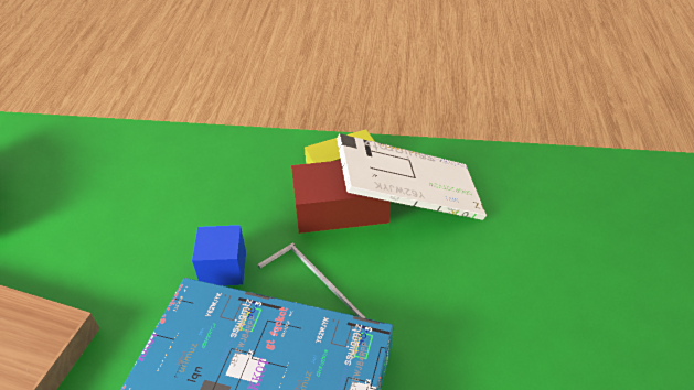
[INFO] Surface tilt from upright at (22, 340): 90 degrees
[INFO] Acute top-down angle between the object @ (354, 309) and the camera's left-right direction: 50 degrees
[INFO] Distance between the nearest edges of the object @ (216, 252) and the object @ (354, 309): 1cm
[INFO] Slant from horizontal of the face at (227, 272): 90 degrees
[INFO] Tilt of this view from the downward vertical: 44 degrees
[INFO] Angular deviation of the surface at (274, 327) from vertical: 90 degrees
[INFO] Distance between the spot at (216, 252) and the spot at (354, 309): 10cm
